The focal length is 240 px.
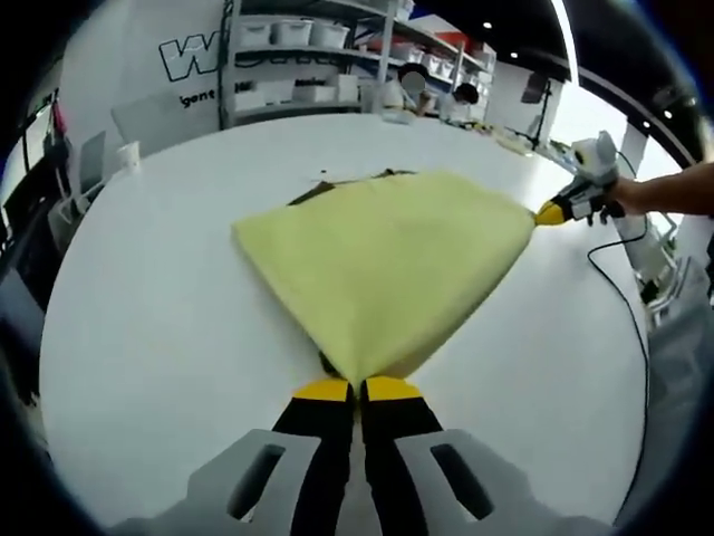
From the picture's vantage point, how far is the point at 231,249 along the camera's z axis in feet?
0.64

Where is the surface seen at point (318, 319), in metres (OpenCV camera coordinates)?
(-0.026, 0.032, 0.140)

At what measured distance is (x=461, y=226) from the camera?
24.1 cm

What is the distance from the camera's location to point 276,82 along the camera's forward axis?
5.017 feet

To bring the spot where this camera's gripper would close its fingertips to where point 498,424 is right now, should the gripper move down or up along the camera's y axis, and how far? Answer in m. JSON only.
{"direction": "down", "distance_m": 0.049}

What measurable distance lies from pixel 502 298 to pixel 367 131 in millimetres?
607

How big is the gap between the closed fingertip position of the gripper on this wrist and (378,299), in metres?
0.04

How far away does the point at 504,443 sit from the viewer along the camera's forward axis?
3.77 inches

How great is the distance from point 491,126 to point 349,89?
1395mm

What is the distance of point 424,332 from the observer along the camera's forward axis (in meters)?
0.15

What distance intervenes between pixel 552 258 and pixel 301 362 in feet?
1.08

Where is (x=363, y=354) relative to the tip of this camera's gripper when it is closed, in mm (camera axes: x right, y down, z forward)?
(4, -3, -2)

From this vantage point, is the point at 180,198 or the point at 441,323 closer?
the point at 441,323

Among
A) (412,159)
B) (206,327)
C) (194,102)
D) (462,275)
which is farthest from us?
(194,102)

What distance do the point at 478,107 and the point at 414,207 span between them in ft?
15.99

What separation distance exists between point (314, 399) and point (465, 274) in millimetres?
158

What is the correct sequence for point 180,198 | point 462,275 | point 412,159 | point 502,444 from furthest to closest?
point 412,159 → point 180,198 → point 462,275 → point 502,444

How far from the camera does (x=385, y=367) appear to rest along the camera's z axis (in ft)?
0.40

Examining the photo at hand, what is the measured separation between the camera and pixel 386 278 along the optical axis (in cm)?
17.1

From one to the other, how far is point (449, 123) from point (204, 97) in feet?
6.93

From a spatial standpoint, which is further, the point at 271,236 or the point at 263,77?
the point at 263,77

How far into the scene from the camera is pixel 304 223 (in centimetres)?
21.9

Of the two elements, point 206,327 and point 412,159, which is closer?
point 206,327

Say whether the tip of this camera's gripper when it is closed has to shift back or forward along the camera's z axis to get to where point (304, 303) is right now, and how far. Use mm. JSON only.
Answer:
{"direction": "forward", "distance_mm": 26}

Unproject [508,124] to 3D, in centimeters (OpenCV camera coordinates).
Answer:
(304.4, -296.1, 353.9)

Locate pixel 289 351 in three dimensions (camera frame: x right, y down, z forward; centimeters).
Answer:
(-4.5, 5.2, 13.6)

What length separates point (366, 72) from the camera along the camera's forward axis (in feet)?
7.34
